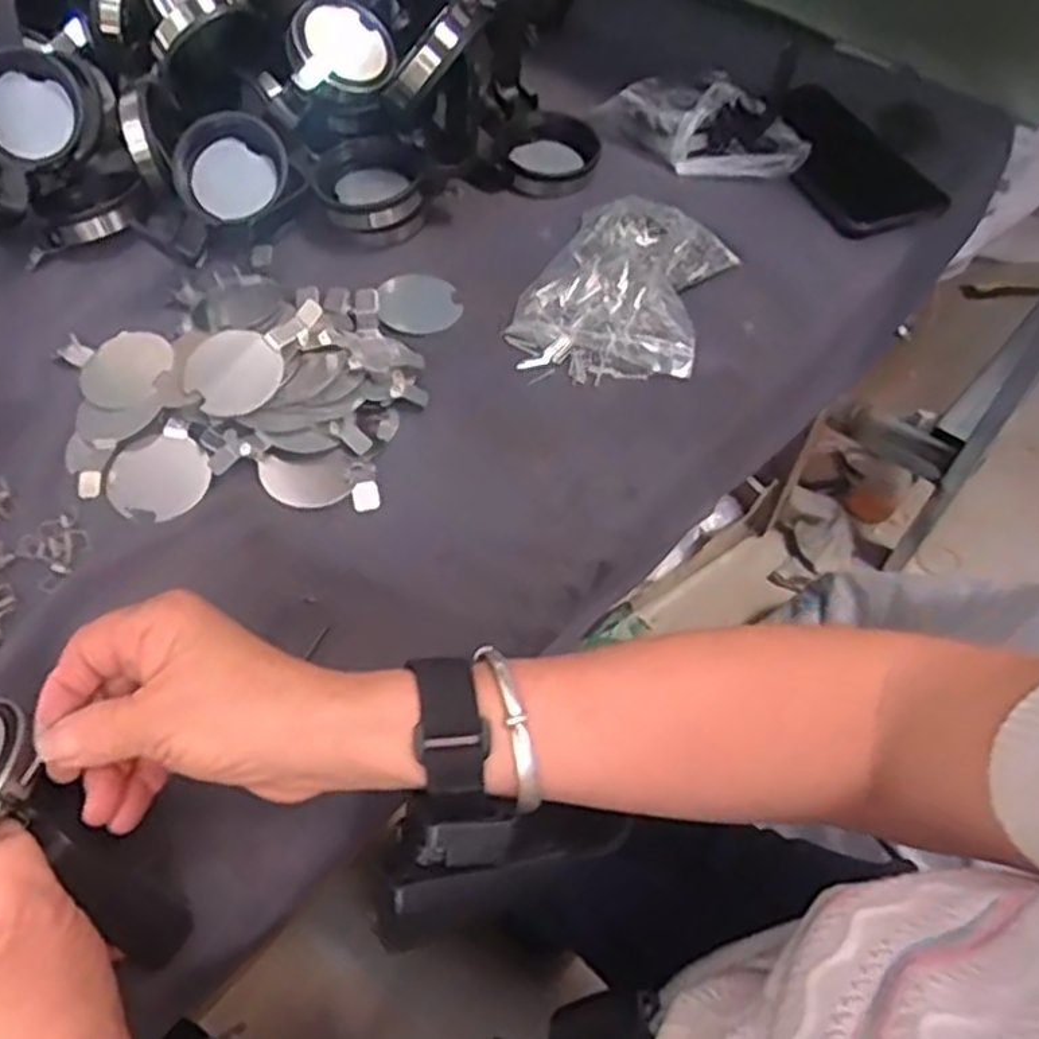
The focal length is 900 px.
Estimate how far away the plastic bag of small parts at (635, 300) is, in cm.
54.4
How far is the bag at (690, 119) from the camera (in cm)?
63.7
